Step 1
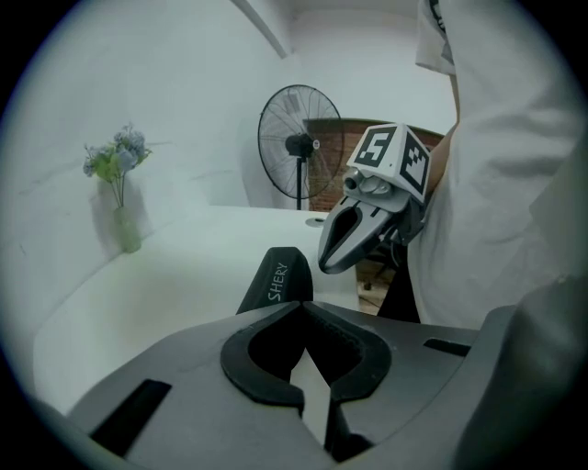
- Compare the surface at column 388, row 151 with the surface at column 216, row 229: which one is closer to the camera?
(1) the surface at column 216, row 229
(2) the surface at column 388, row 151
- (2) the surface at column 388, row 151
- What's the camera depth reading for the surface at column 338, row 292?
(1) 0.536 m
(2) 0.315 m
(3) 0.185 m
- (3) 0.185 m
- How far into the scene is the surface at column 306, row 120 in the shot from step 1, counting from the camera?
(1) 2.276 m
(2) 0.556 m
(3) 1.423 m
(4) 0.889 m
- (4) 0.889 m
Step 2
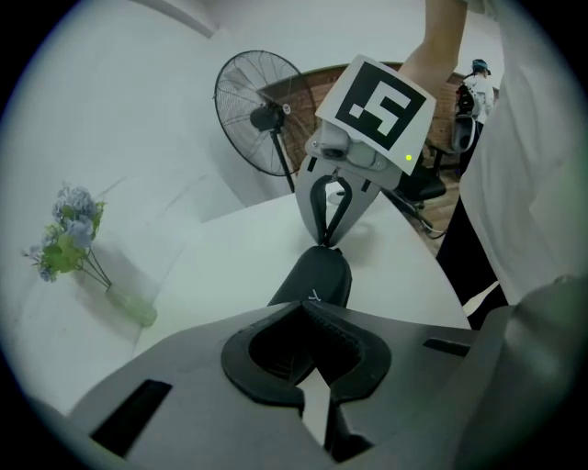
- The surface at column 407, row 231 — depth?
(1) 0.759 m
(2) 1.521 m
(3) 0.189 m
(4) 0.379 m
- (3) 0.189 m
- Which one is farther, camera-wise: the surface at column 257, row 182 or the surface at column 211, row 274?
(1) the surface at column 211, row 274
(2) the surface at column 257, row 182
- (2) the surface at column 257, row 182
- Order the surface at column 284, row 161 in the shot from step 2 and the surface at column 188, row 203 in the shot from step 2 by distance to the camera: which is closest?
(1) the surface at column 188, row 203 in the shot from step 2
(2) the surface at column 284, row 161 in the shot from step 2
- (1) the surface at column 188, row 203 in the shot from step 2
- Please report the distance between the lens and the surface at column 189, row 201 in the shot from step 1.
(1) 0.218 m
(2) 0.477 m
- (2) 0.477 m
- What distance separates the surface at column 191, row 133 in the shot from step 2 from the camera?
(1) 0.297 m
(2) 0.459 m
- (2) 0.459 m
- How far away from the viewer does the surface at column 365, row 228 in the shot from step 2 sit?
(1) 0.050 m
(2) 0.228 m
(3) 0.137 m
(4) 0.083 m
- (2) 0.228 m
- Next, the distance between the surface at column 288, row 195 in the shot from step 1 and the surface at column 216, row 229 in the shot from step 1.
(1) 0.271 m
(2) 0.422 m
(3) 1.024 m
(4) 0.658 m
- (4) 0.658 m
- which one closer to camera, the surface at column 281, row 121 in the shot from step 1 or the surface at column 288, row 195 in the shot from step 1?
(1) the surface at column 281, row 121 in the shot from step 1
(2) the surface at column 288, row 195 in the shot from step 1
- (1) the surface at column 281, row 121 in the shot from step 1
